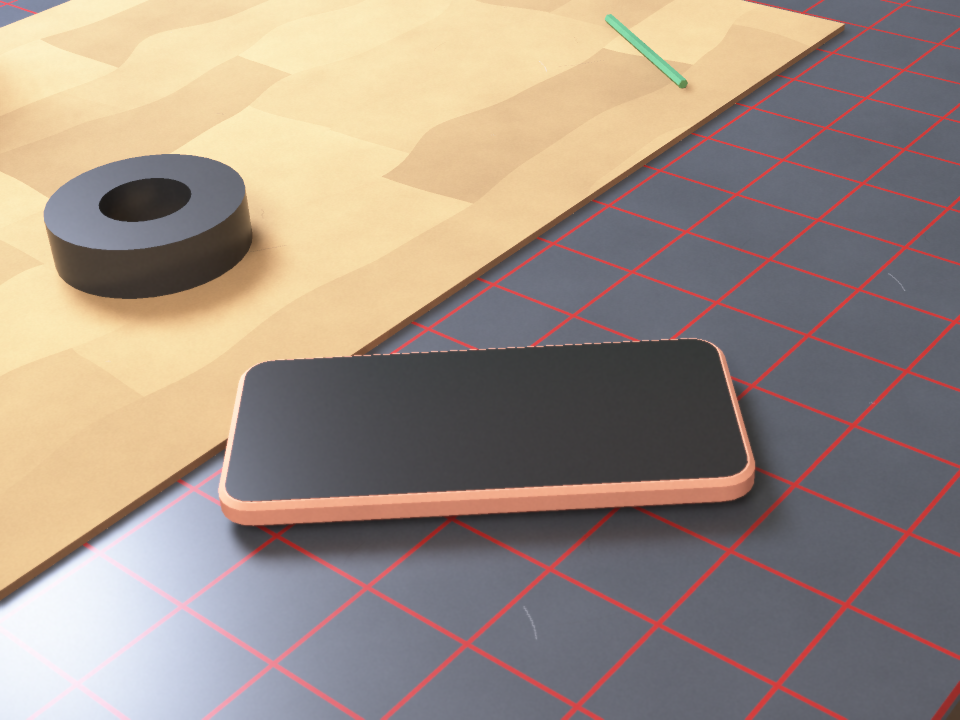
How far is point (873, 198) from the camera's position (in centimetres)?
53.8

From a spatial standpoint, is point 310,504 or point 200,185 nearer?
point 310,504

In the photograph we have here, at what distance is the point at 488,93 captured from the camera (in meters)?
0.622

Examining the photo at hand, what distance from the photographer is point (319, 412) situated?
42.7 cm

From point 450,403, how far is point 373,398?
2.3cm

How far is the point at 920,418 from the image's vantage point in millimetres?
430

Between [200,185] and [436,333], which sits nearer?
[436,333]

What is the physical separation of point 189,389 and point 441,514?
10.2cm

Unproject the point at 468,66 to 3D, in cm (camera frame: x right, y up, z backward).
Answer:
(-0.5, 12.8, -64.6)

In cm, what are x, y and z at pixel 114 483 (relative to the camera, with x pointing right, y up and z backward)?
(-10.3, -3.5, -41.8)

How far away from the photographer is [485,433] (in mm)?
415

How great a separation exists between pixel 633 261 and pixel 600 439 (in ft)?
0.379

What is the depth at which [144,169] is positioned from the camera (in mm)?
536

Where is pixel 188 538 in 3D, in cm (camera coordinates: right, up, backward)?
(-7.9, -4.8, -40.1)

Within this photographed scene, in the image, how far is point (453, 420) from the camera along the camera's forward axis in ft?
1.381

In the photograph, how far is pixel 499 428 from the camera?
417mm

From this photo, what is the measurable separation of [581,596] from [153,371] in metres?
0.164

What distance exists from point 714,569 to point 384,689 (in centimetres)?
9.1

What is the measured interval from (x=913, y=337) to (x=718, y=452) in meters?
0.098

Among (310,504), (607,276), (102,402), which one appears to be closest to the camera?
(310,504)

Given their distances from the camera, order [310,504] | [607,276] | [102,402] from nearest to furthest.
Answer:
[310,504] < [102,402] < [607,276]

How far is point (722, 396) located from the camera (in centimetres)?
42.4
